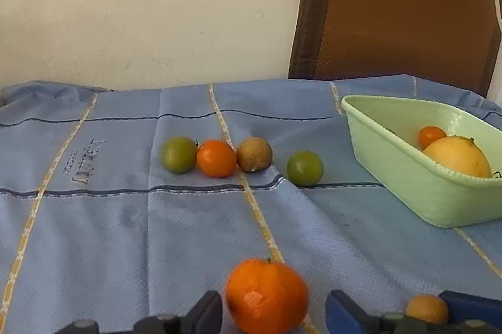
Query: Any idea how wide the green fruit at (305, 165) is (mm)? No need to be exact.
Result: 28
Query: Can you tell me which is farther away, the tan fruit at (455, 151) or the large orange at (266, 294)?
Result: tan fruit
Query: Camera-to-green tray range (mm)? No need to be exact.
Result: 283
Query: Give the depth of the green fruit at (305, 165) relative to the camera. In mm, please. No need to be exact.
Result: 280
